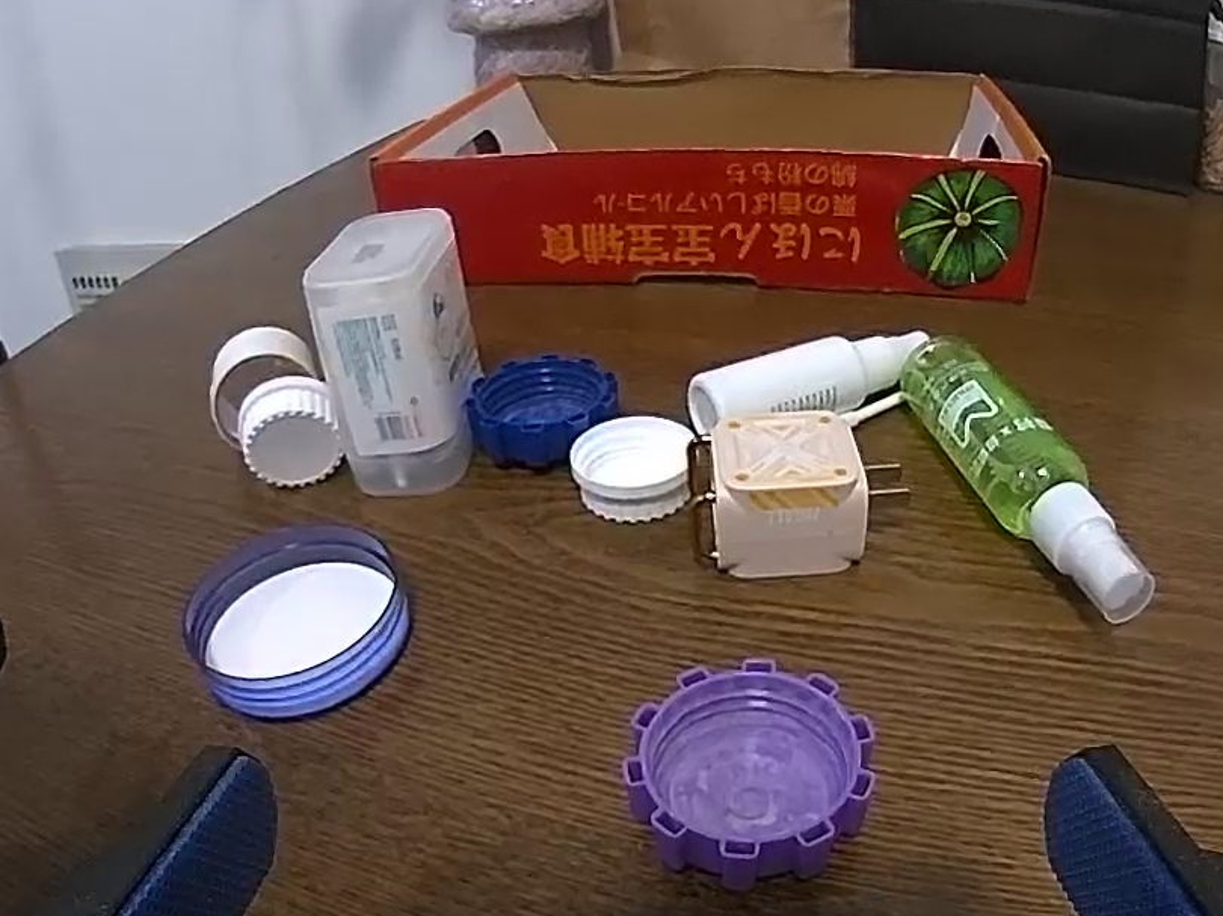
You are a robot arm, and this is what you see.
The breadth of the purple cap is about 5 cm.
The purple cap has a depth from the camera of 19 cm.
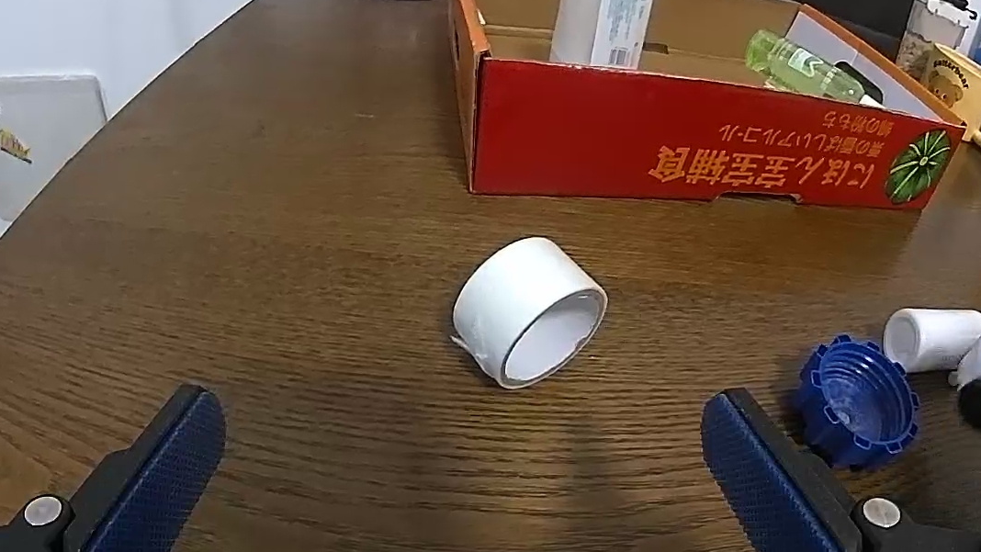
The breadth of the white tape roll is about 4 cm.
The white tape roll has a depth from the camera of 16 cm.
